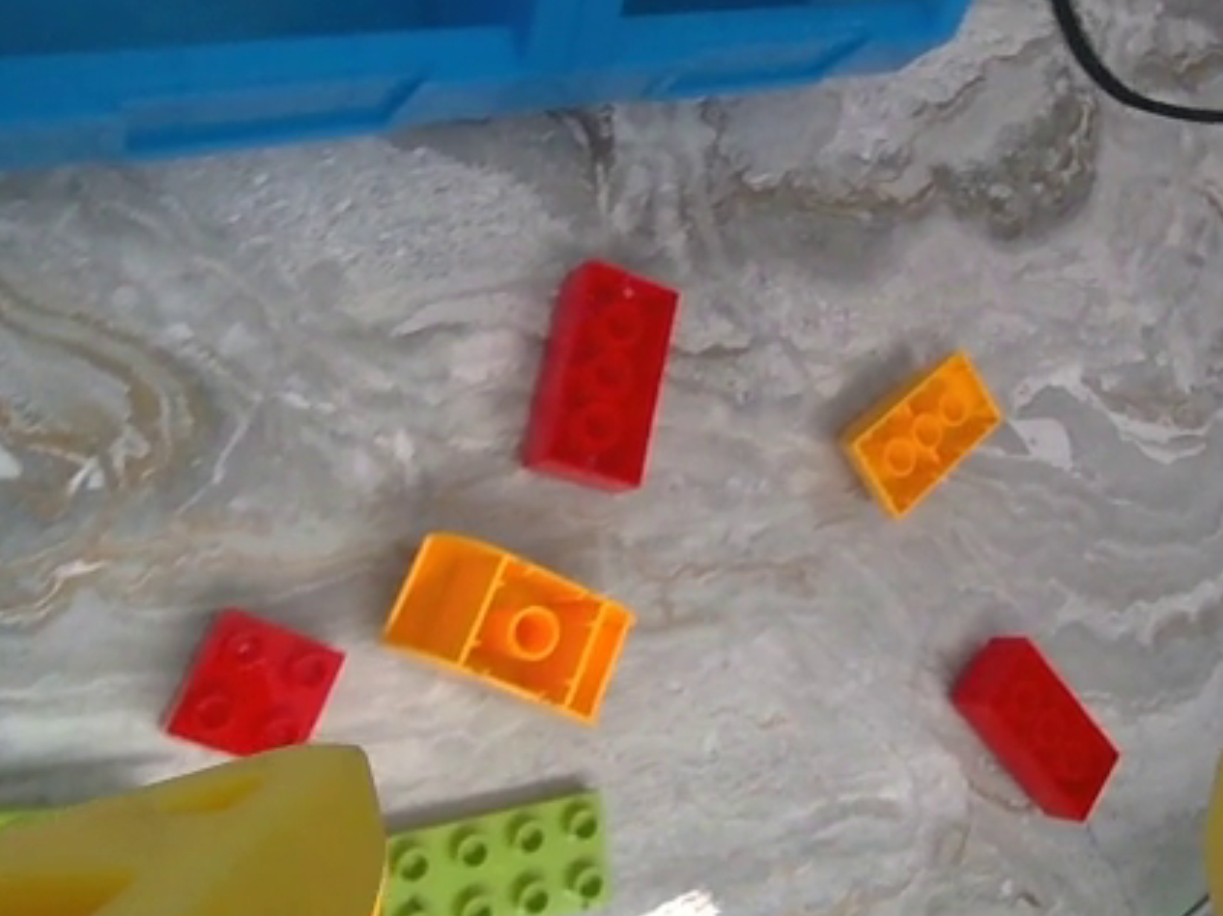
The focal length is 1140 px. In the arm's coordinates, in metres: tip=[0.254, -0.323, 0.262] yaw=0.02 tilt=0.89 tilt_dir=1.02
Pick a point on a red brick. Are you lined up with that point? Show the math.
Red brick: at (598, 372)
Spot straight below the gripper: (261, 729)
Error right in the picture ≈ 0.079 m
Error up in the picture ≈ 0.101 m
Picture right, in the arm's axes = (cos(yaw), sin(yaw)) = (cos(0.02), sin(0.02)) = (1.000, 0.020)
Picture up, in the arm's axes = (-sin(yaw), cos(yaw)) = (-0.020, 1.000)
Move = error right × picture right + error up × picture up = 0.079 × (1.000, 0.020) + 0.101 × (-0.020, 1.000) = (0.077, 0.103) m
New position = tip + move = (0.254, -0.323) + (0.077, 0.103) = (0.331, -0.220) m
Length of the move = √(0.077² + 0.103²) = 0.129 m
Lined up (within 0.02 m)? 0.129 ≥ 0.02, so no
